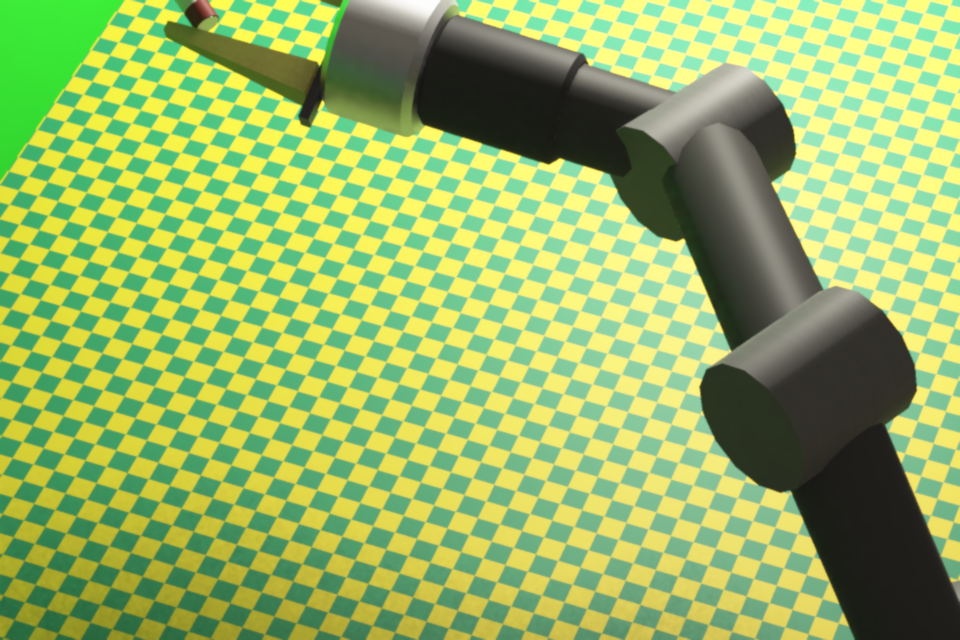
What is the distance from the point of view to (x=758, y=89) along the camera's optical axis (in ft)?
5.686

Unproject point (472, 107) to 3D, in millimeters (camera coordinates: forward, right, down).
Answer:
(1744, -4, -107)

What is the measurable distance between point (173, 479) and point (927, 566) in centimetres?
47.4

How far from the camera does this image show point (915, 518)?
1.536 meters

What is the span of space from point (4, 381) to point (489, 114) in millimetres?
333

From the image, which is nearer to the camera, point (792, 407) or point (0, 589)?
point (792, 407)

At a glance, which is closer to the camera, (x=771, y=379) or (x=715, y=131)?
(x=771, y=379)

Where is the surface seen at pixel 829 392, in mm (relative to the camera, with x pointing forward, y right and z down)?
(1496, 151, 31)

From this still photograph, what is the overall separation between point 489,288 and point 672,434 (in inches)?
5.78

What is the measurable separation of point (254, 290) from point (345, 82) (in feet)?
0.728

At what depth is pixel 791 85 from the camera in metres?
2.056

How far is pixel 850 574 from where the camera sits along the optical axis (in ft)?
5.036

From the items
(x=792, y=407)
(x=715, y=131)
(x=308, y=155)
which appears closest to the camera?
(x=792, y=407)

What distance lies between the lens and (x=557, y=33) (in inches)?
82.17

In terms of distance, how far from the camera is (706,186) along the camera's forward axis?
166.5cm

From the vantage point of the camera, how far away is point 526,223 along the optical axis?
6.482 ft

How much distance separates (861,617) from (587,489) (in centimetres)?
31.8

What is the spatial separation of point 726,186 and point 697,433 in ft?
0.803

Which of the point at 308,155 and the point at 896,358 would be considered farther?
the point at 308,155

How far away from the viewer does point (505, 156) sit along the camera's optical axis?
201.4cm

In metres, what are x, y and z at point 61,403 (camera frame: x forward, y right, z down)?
(1.880, -0.227, 0.045)

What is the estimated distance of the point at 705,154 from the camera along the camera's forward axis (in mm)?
1690

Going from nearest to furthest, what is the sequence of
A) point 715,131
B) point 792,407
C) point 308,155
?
point 792,407
point 715,131
point 308,155
